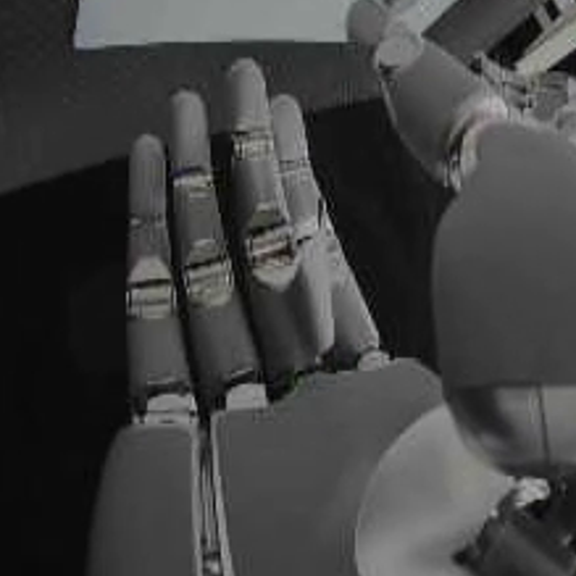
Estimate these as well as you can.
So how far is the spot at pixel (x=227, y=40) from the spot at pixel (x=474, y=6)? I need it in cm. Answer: about 38.4 cm
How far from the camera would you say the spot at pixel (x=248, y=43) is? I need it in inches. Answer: about 9.5 in
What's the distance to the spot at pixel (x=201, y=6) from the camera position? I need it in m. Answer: about 0.184 m
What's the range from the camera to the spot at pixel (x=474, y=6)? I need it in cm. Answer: about 38.0 cm
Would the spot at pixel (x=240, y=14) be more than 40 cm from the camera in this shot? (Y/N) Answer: N
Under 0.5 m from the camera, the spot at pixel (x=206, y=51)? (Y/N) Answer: Y
